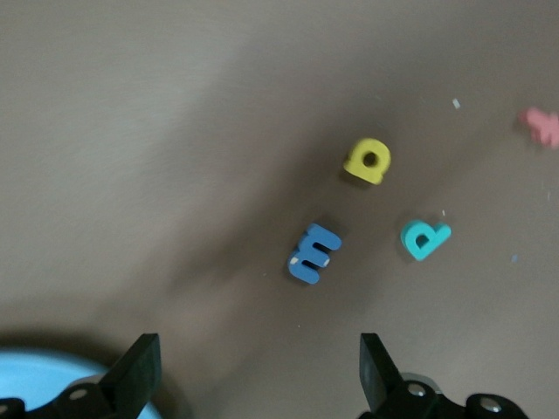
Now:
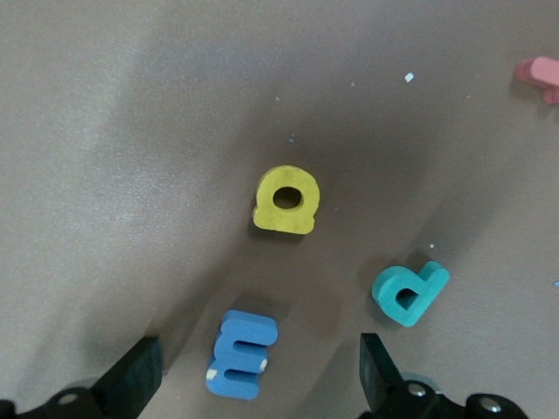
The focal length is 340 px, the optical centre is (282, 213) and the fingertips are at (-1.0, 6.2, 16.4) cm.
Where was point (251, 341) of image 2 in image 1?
[324, 245]
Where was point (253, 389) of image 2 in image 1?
[316, 277]
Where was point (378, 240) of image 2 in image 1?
[413, 200]
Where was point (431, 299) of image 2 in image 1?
[436, 245]
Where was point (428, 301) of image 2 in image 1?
[434, 246]
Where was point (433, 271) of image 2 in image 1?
[442, 227]
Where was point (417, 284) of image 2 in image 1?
[430, 233]
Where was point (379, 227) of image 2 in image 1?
[416, 192]
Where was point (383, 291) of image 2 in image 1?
[408, 233]
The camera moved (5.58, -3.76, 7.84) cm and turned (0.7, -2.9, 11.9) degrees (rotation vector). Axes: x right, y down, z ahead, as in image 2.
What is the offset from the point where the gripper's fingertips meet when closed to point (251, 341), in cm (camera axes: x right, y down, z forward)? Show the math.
Same point in image 1: (324, 245)
Lens distortion: small
With the camera's turn undone = (324, 245) rotated by (-0.7, 2.9, -11.9) degrees = (348, 238)
Disparity in y = 238 − 341 = -103 px
Pixels from centre = 238 − 213 = 25 px
Depth = (focal length × move down − pixels from centre × move ahead) ÷ disparity = (340 × (-3.76) − 25 × 7.84) ÷ (-103) = (-1278.4 − 196) ÷ (-103) = -1474.4 ÷ (-103) = 14.3 cm
Right of the camera = (x − centre x) × depth ÷ focal length = (251 − 282) × 14.3 ÷ 340 = -1.3 cm
Down from the camera = (y − centre y) × depth ÷ focal length = (341 − 213) × 14.3 ÷ 340 = 5.4 cm
From the fingertips = (right, down, depth) − fingertips = (-1.3, 5.4, 14.3) − (-1.0, 6.2, 16.4) = (-0.3, -0.8, -2.1) cm
Between the fingers? yes
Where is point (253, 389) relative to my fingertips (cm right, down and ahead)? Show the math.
Same point in image 1: (316, 277)
Lens distortion: small
With the camera's turn undone = (316, 277) rotated by (-0.7, 2.9, -11.9) degrees = (347, 272)
Disparity in y = 272 − 389 = -117 px
Pixels from centre = 272 − 213 = 59 px
Depth = (focal length × move down − pixels from centre × move ahead) ÷ disparity = (340 × (-3.76) − 59 × 7.84) ÷ (-117) = (-1278.4 − 462.56) ÷ (-117) = -1740.96 ÷ (-117) = 14.9 cm
Right of the camera = (x − centre x) × depth ÷ focal length = (253 − 282) × 14.9 ÷ 340 = -1.3 cm
Down from the camera = (y − centre y) × depth ÷ focal length = (389 − 213) × 14.9 ÷ 340 = 7.7 cm
From the fingertips = (right, down, depth) − fingertips = (-1.3, 7.7, 14.9) − (-1.0, 6.2, 16.4) = (-0.3, 1.5, -1.5) cm
Between the fingers? maybe
